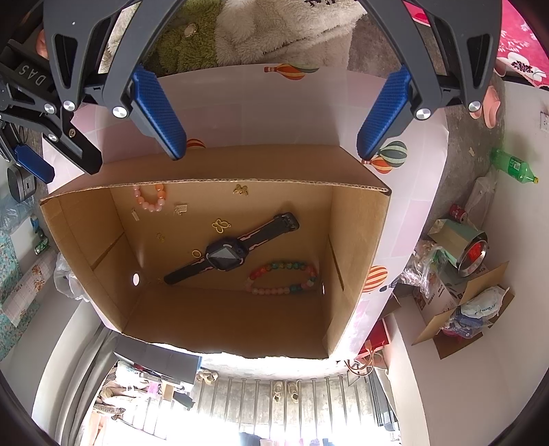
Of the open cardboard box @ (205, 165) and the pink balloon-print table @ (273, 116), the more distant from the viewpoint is the pink balloon-print table.
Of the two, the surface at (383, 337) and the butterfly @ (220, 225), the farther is the surface at (383, 337).
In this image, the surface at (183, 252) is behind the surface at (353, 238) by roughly 12.0 cm.
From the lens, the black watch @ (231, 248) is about 27.0 cm away.
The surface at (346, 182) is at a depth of 11.3 cm.
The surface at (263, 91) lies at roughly 19.1 cm from the camera.
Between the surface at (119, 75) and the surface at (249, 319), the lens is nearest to the surface at (119, 75).
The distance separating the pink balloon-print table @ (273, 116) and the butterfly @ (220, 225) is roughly 15.2 cm.
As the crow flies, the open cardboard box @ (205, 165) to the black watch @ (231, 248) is 14.8 cm.
